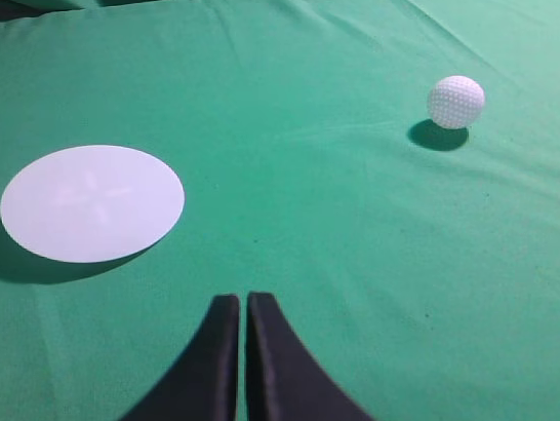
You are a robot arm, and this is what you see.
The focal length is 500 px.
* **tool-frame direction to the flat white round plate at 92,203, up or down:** Down
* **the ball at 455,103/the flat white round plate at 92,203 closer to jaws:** The flat white round plate
